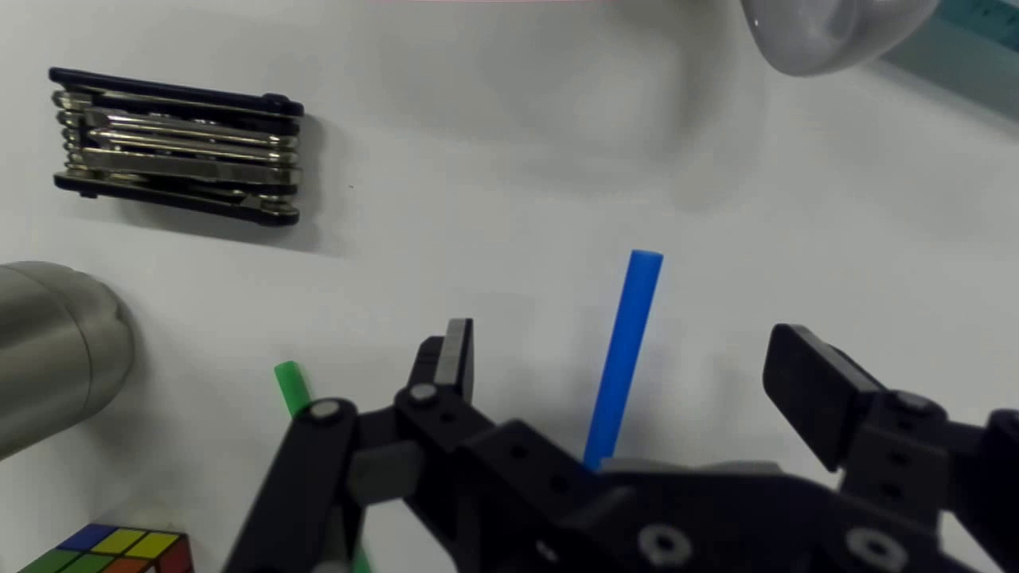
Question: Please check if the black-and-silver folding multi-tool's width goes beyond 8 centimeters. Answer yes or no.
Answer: no

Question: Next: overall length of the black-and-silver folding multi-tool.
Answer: 8.4 centimeters

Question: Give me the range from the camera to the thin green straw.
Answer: 22.4 centimeters

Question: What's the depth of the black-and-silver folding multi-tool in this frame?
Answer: 18.4 centimeters

